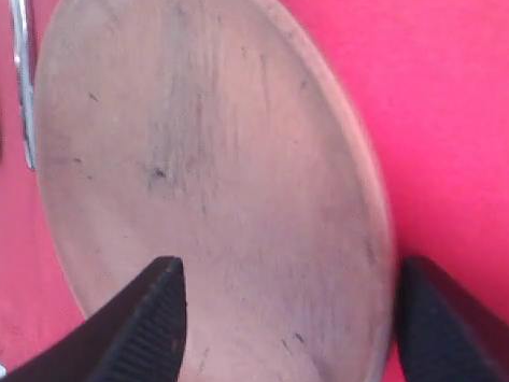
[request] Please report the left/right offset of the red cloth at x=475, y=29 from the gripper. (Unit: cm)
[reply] It's 3.3 cm to the right.
